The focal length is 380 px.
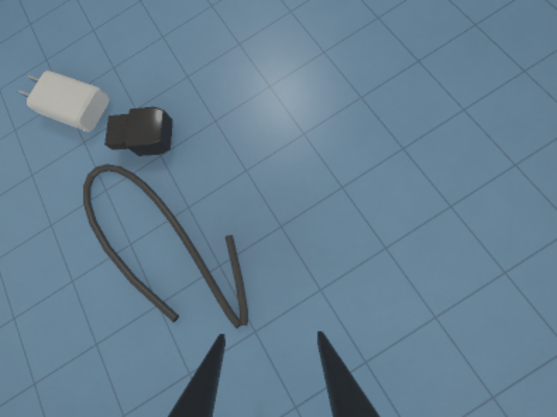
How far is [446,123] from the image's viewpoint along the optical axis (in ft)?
0.730

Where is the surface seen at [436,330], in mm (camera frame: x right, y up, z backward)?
(80, -62, -195)

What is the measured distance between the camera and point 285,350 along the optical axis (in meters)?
0.206

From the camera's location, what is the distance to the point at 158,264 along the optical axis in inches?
9.14

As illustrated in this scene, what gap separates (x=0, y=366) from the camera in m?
0.233

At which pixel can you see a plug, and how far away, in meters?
(140, 131), 0.239 meters

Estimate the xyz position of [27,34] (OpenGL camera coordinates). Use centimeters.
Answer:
(-20.0, 13.9, -30.4)

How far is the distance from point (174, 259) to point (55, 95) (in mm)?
142

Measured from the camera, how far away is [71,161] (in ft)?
0.865

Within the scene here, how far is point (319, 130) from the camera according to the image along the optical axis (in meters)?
0.236

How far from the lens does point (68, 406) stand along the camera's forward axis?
0.720 feet

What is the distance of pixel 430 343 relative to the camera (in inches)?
7.66
